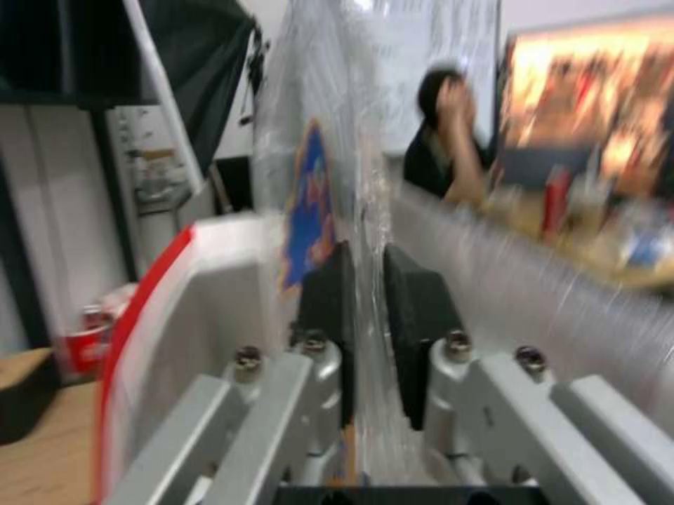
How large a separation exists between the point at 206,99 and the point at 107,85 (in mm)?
273

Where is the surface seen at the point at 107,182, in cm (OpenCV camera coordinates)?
(-74.3, -18.1, 109.2)

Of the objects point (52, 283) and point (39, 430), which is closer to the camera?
point (39, 430)

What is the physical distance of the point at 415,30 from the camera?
7.844 feet

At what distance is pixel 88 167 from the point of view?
100.2 centimetres

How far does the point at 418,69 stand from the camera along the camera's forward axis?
2.461m

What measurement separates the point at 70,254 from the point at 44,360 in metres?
0.359

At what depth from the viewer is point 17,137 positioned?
0.727 meters

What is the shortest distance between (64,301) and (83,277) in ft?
0.333

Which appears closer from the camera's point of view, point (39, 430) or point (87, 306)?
point (39, 430)

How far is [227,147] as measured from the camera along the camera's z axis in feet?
8.351

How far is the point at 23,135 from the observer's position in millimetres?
748

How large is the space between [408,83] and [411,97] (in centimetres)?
8.0

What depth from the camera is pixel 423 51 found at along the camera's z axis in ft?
7.993

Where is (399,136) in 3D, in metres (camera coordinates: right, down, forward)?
(0.484, -0.687, 2.593)

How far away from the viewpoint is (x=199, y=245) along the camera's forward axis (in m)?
0.257

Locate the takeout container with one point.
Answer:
(331,182)

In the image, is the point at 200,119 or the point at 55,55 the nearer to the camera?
the point at 55,55
